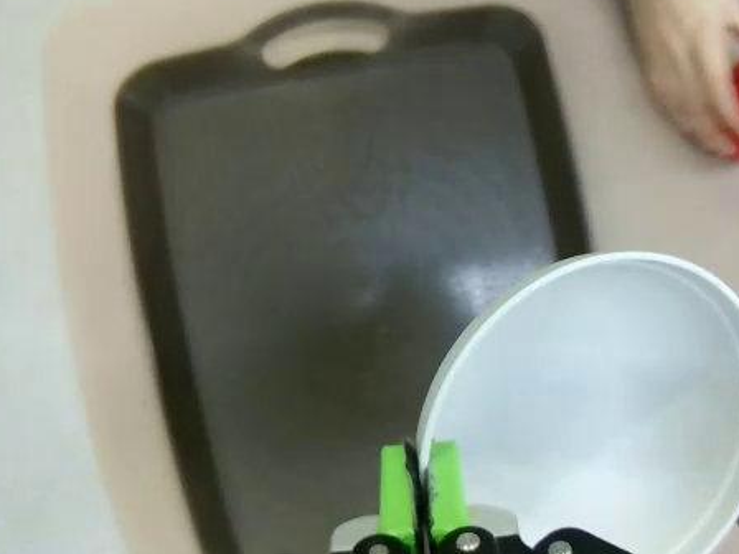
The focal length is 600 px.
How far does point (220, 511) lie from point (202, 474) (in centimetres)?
2.9

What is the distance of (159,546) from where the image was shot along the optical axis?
0.364m

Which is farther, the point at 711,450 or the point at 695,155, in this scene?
the point at 695,155

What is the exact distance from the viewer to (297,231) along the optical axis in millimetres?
370

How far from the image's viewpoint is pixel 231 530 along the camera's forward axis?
0.369 m

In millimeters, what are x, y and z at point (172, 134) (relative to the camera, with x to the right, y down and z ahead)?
(-125, -89, 358)

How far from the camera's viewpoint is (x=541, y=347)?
0.161 m

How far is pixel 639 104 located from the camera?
400mm

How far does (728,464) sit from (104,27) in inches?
16.42

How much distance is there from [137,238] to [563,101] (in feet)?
0.968

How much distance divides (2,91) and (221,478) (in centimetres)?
96.2

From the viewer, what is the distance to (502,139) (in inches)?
15.34

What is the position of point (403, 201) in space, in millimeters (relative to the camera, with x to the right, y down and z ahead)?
(22, -48, 380)

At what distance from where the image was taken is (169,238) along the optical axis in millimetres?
359

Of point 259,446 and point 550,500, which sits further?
point 259,446

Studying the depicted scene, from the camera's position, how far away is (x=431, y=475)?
0.398ft

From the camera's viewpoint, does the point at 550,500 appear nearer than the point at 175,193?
Yes

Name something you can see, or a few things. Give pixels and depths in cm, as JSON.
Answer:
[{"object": "white bowl", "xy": [617, 404], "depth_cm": 16.7}]
